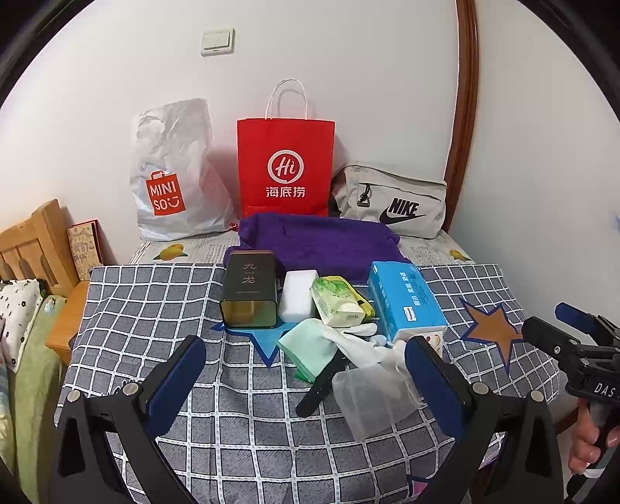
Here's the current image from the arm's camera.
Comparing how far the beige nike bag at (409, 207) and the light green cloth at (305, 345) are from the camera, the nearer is the light green cloth.
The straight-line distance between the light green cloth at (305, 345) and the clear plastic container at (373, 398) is 4 inches.
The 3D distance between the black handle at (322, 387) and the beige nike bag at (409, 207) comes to 20 inches.
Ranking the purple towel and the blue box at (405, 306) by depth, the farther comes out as the purple towel.
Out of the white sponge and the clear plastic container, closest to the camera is the clear plastic container.
